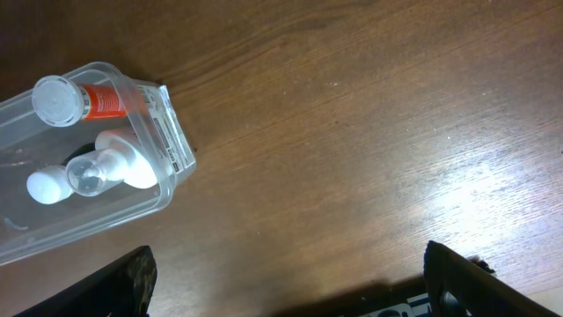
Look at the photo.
What's the approach-axis offset to the white bottle located at (116, 164) from the fingertips (m)? A rough figure will do. 0.12 meters
Advance the TCP 0.1 meters along its approach direction: would it remain short of the container located at (40, 227)? Yes
Would a move to the left bring the gripper in line with the white bottle located at (116, 164)? Yes
left or right to line up w/ the container located at (40, 227)? Left
